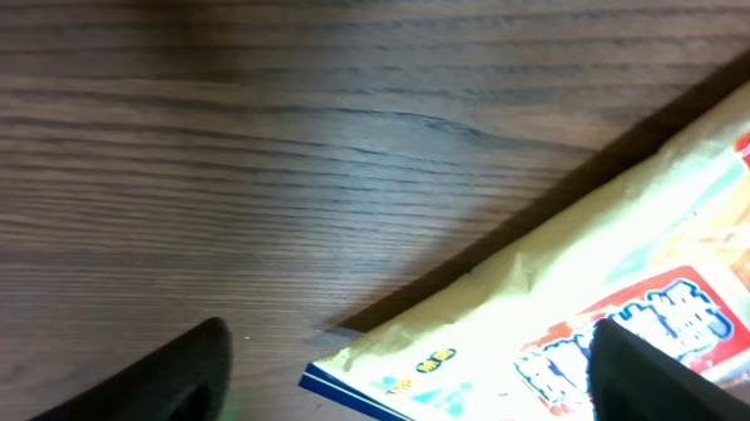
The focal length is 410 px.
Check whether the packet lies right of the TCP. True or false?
true
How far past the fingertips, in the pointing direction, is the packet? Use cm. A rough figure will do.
4cm
